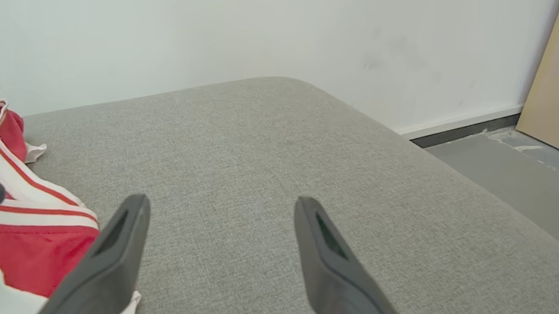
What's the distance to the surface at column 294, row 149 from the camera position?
14.0 inches
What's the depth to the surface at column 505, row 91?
44.0 inches
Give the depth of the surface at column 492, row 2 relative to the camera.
36.4 inches
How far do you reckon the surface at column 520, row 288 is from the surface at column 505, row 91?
40.0 inches
